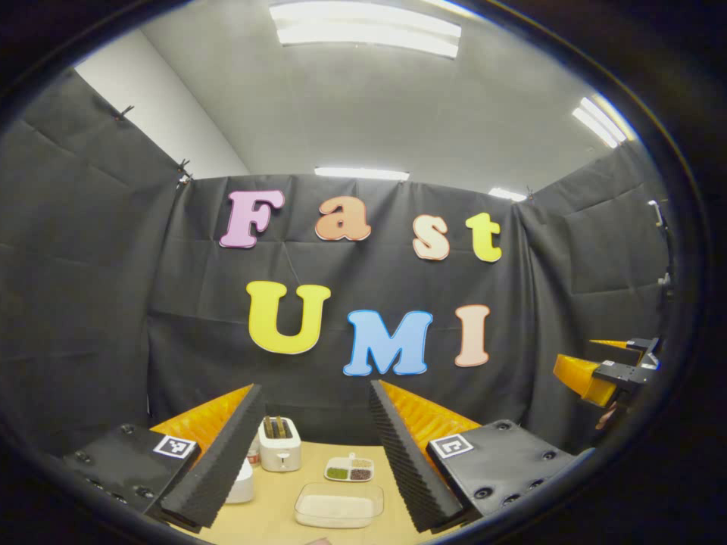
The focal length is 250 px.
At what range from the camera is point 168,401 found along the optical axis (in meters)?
0.72

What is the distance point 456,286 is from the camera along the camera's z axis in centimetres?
105.9

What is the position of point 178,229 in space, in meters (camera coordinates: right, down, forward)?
(-0.958, -0.268, 0.983)

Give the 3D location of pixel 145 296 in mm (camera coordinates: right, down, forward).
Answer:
(-1034, 131, 806)

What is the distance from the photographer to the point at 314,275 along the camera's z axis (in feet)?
3.34

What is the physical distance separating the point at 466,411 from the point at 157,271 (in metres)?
1.67

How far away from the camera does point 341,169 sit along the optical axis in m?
3.17

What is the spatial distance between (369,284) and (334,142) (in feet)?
8.26

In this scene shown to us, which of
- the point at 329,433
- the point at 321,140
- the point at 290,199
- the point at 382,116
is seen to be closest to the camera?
the point at 329,433

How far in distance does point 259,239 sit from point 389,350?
81.3 cm

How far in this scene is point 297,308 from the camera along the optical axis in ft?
3.21

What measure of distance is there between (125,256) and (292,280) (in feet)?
2.67

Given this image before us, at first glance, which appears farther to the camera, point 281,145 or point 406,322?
point 281,145

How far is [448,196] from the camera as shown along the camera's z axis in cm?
119.0

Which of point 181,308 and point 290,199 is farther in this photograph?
point 290,199

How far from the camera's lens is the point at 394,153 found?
2.81 metres

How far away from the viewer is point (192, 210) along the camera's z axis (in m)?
1.03

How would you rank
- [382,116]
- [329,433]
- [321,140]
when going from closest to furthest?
[329,433]
[382,116]
[321,140]

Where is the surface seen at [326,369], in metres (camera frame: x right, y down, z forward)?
(-0.146, 0.467, 0.947)

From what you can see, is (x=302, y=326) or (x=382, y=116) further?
(x=382, y=116)

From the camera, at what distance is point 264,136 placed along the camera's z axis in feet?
7.83

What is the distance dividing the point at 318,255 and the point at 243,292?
1.260ft

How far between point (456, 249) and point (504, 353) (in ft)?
2.02
